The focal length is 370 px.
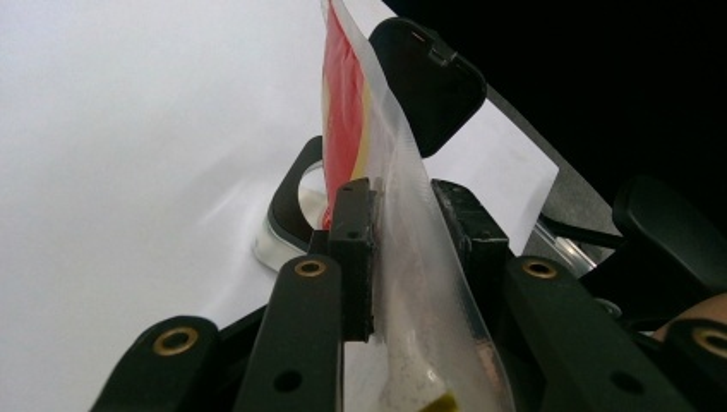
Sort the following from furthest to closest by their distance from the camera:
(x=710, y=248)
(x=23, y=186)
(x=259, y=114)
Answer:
(x=710, y=248) > (x=259, y=114) > (x=23, y=186)

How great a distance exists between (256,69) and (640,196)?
374 millimetres

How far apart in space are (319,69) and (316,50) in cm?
2.3

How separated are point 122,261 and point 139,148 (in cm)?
8.4

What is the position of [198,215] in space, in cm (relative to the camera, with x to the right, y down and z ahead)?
(-12.0, 0.7, 26.9)

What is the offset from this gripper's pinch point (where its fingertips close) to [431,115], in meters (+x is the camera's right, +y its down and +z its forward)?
(0.030, -0.055, 0.107)

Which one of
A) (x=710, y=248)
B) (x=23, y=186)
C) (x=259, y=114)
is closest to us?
(x=23, y=186)

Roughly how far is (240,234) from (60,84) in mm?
165

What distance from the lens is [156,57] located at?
0.986 ft

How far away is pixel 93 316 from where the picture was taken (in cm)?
22.3

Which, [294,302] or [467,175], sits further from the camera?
[467,175]

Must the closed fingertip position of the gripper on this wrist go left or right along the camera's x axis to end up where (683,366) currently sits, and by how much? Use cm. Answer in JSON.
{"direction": "right", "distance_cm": 4.3}

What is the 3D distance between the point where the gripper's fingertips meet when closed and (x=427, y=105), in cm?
12.2

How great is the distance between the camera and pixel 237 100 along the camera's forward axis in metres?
0.316

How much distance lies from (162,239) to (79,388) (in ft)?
0.311

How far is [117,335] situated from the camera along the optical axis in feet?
0.734

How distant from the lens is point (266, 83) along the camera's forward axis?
33.4 cm

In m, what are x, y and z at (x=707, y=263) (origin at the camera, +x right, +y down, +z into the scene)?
(0.311, 0.052, 0.335)

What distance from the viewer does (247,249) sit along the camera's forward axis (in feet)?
0.899

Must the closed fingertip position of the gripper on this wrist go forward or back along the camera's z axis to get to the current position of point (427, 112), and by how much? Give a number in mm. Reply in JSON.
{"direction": "forward", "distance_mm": 106}

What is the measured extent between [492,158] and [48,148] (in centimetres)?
39.1

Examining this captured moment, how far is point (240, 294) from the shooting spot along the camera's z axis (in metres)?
0.261

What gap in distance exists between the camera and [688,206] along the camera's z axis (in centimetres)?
36.1

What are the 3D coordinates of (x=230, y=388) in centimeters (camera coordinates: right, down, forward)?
(-2.3, 3.2, 6.5)

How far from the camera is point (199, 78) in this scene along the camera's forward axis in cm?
30.9

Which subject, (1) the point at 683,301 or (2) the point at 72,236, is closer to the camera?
(2) the point at 72,236
